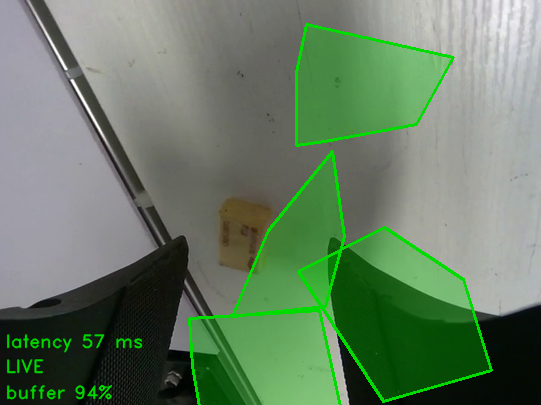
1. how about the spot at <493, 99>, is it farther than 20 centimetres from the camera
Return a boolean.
false
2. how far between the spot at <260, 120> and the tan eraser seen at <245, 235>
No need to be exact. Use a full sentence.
The direct distance between the spot at <260, 120> and the tan eraser seen at <245, 235> works out to 5 centimetres.
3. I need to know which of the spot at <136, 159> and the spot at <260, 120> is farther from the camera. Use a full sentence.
Of the spot at <136, 159> and the spot at <260, 120>, the one sitting further away is the spot at <136, 159>.
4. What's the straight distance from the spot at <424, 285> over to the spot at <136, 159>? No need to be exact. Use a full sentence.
The distance of the spot at <424, 285> from the spot at <136, 159> is about 15 centimetres.
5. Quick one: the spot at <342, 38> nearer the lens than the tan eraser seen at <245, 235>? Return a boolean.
true
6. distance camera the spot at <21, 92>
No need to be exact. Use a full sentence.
The estimated depth of the spot at <21, 92> from the camera is 15 centimetres.
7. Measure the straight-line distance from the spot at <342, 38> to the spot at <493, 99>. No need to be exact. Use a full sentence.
A straight line from the spot at <342, 38> to the spot at <493, 99> would be 5 centimetres long.
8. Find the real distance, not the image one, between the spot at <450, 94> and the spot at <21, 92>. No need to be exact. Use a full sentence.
The actual distance between the spot at <450, 94> and the spot at <21, 92> is close to 18 centimetres.
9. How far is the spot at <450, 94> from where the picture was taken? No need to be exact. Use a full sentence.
The estimated depth of the spot at <450, 94> from the camera is 11 centimetres.
